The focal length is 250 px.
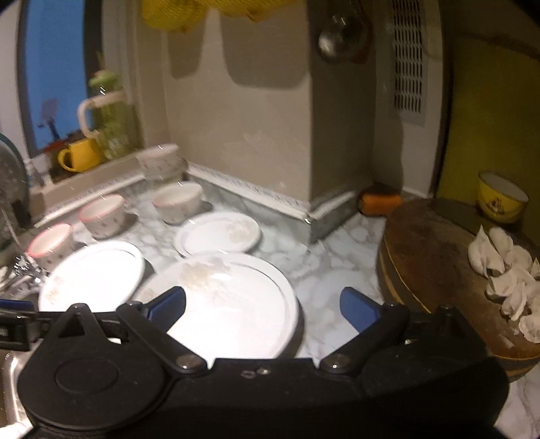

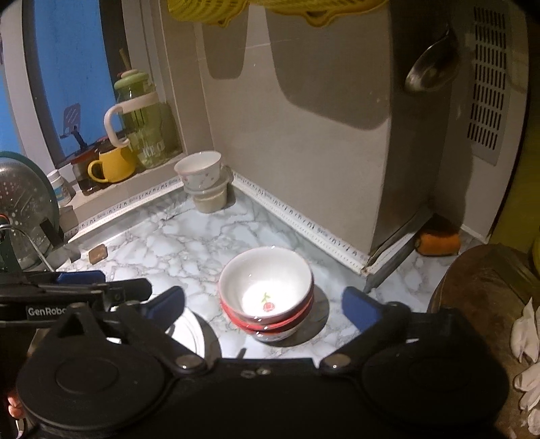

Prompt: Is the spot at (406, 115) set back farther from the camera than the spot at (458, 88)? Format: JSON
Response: {"answer": false}

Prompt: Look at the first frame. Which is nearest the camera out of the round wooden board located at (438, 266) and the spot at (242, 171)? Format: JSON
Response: {"answer": "round wooden board located at (438, 266)"}

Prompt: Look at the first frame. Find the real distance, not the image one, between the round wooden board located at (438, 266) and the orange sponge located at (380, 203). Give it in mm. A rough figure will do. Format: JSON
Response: {"answer_mm": 239}

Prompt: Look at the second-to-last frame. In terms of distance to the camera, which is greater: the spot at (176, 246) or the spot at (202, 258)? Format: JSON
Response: {"answer": "spot at (176, 246)"}

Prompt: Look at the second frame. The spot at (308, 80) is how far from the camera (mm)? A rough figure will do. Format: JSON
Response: {"answer_mm": 283}

